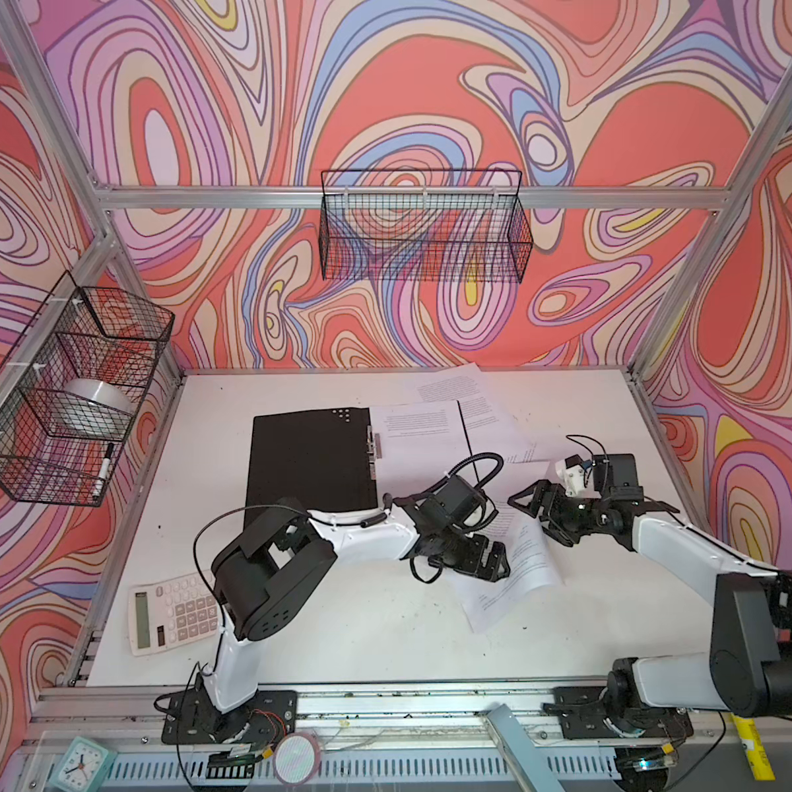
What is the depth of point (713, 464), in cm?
100.6
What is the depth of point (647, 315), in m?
1.170
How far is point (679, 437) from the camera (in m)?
1.128
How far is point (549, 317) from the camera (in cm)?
117.2
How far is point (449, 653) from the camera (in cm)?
81.7
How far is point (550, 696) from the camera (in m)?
0.784
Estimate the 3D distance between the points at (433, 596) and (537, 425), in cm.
48.4
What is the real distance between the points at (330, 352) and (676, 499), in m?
0.850
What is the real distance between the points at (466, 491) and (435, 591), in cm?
27.0
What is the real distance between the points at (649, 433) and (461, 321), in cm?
51.2
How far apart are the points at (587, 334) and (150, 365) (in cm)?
99.8
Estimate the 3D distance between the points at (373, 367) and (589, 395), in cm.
55.2
